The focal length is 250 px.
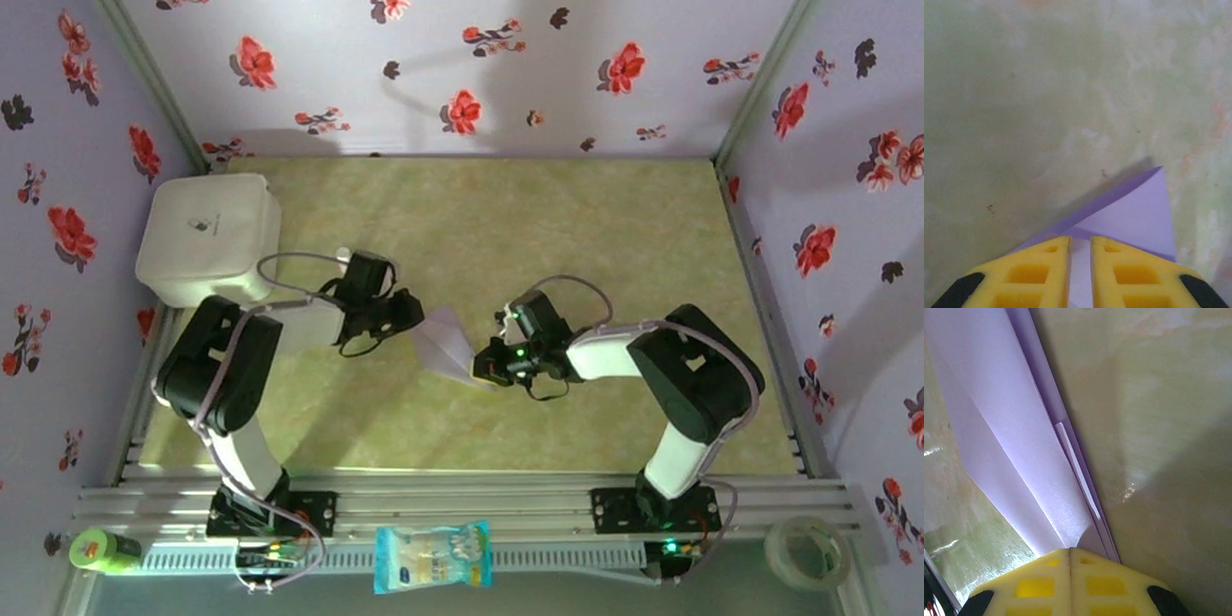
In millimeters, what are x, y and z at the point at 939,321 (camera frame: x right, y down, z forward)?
(-67, -69, 117)

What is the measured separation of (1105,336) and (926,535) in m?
0.340

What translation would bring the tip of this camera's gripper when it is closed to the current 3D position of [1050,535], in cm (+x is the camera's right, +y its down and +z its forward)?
(-0.8, -0.7, 0.8)

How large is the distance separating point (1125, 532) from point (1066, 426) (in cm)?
3.7

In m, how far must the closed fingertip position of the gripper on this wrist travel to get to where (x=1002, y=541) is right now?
0.063

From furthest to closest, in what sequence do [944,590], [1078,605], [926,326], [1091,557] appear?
1. [944,590]
2. [926,326]
3. [1091,557]
4. [1078,605]

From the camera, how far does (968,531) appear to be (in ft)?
0.589

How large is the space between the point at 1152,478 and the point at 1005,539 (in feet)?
0.335

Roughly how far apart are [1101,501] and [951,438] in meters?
0.120

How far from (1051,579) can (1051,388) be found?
0.187 feet

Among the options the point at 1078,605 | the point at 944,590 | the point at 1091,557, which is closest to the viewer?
the point at 1078,605

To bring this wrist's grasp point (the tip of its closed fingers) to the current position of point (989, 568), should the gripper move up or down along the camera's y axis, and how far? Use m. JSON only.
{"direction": "down", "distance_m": 0.036}

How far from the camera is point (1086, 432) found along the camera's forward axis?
0.075 m

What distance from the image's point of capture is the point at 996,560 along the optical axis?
0.508 ft

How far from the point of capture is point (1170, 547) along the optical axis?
2.54 inches

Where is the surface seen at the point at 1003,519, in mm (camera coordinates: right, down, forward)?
(-40, 31, 132)

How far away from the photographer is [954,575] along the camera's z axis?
0.825 ft

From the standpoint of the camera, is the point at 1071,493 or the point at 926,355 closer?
the point at 1071,493

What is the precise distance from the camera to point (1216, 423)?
5.0 cm

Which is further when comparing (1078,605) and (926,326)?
(926,326)

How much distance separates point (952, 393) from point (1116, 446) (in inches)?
4.31

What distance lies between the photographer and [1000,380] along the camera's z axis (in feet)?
0.315

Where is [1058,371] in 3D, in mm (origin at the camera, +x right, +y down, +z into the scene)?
(-6, -28, 76)

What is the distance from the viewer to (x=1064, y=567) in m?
0.075

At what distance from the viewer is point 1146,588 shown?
2.49 inches

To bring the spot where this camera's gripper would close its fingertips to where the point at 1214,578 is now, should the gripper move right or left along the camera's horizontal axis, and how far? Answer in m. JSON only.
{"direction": "right", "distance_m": 0.034}

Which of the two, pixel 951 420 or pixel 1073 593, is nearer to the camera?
pixel 1073 593
